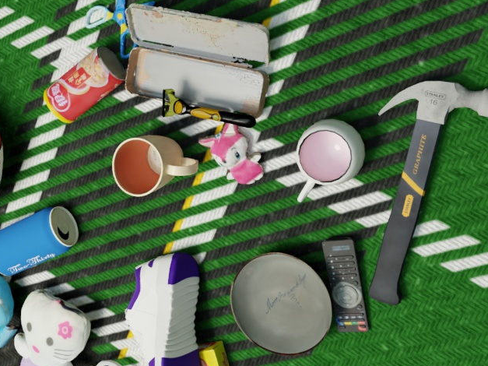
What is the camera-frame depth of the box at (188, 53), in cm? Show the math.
Edges: (129, 54), (268, 78)
Actual span across the view: about 20.4 cm
Span in the image = sqrt((268 - 129)^2 + (78 - 54)^2) = 141 px
Focal length: about 710 px
Depth = focal length * actual span / span in the image = 710 * 20.4 / 141 = 102.7 cm
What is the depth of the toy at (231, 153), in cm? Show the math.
Edges: (221, 129), (260, 178)
Actual span across the view: about 9.1 cm
Span in the image = sqrt((260 - 221)^2 + (178 - 129)^2) = 63 px
Depth = focal length * actual span / span in the image = 710 * 9.1 / 63 = 102.6 cm
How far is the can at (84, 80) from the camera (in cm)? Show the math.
Edges: (51, 112), (118, 58)
Actual span across the view: about 13.4 cm
Span in the image = sqrt((118 - 51)^2 + (112 - 58)^2) = 86 px
Depth = focal length * actual span / span in the image = 710 * 13.4 / 86 = 110.6 cm
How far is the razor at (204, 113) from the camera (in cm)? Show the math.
Edges: (161, 106), (255, 118)
Actual span across the view: about 13.6 cm
Span in the image = sqrt((255 - 161)^2 + (118 - 106)^2) = 95 px
Depth = focal length * actual span / span in the image = 710 * 13.6 / 95 = 101.6 cm
